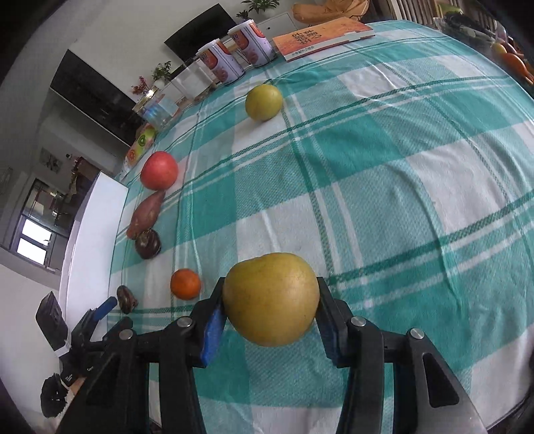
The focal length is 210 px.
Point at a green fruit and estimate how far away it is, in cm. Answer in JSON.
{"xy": [269, 292], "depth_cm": 8.0}
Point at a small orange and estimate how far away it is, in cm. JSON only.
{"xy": [186, 283], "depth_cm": 17.8}
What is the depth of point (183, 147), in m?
0.351
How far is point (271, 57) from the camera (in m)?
0.342
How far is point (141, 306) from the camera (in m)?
0.239
